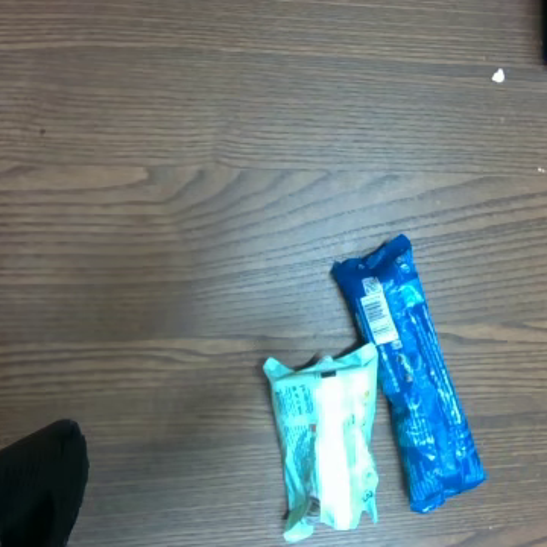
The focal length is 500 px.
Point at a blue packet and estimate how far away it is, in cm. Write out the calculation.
Pixel: (376, 278)
Endpoints: (369, 254), (451, 494)
Span in the image = sqrt((451 - 369)^2 + (494 - 254)^2) = 254 px
Actual span ≈ 18.4 cm
Distance from the camera = focal length * actual span / span in the image = 500 * 18.4 / 254 = 36.2 cm
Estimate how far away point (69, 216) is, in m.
0.34
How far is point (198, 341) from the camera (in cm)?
35.2
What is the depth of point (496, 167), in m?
0.40
